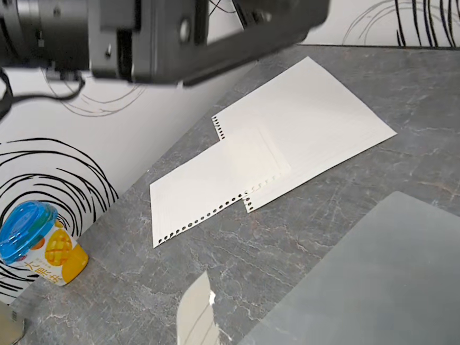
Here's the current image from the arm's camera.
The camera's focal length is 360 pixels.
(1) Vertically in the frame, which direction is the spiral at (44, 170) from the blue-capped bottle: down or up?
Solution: up
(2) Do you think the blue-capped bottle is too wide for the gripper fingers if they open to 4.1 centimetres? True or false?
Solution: true
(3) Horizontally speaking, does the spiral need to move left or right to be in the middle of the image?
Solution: right
